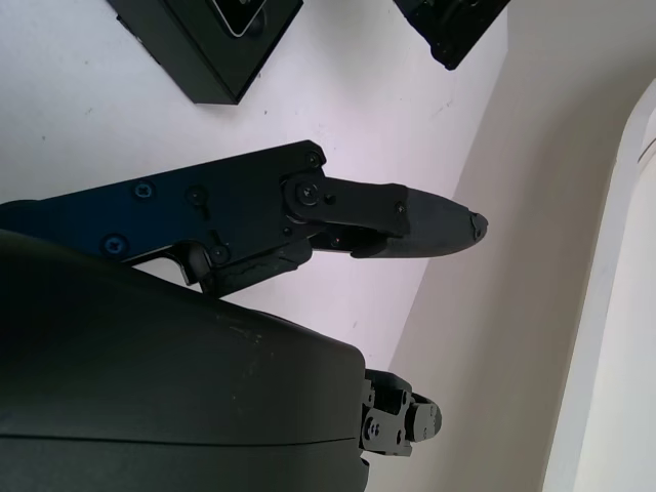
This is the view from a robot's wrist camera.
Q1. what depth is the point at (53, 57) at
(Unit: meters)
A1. About 0.176 meters from the camera.

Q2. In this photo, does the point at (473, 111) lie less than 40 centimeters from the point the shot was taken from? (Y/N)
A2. N

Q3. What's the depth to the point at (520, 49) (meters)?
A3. I'd estimate 0.862 meters.

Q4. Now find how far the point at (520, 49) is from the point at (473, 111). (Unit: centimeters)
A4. Roughly 22.1 centimeters in a straight line.

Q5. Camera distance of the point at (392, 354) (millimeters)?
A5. It's roughly 708 millimeters from the lens.

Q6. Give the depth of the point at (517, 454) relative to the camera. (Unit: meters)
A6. About 0.628 meters from the camera.

